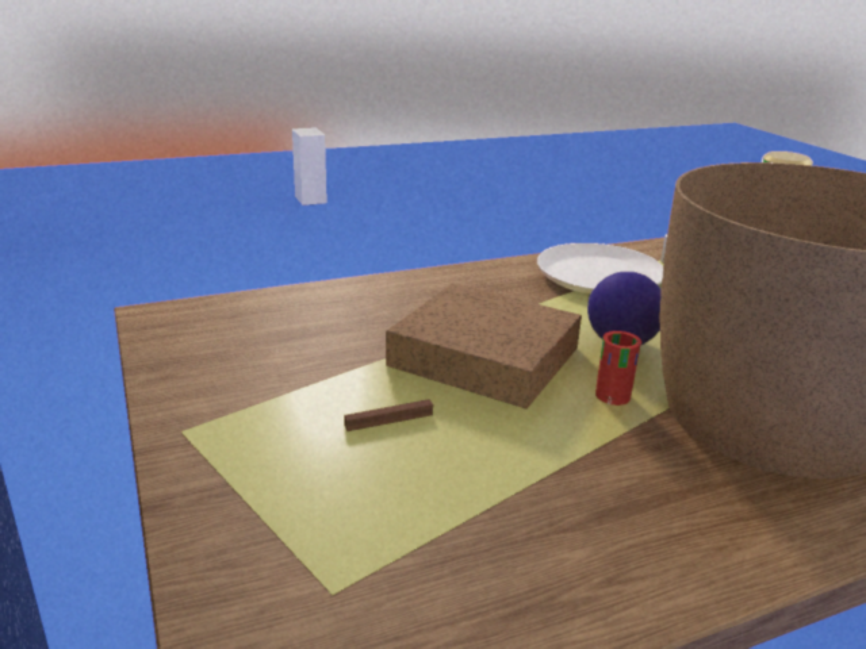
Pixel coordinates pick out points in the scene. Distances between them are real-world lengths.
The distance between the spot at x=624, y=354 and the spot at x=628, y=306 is 0.084 meters.
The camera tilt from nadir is 64°.
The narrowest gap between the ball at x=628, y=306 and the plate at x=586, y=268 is 0.059 meters.
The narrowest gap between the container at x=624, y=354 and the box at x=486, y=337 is 0.039 meters.
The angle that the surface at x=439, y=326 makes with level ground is 0°.
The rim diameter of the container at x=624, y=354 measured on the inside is 0.023 meters.
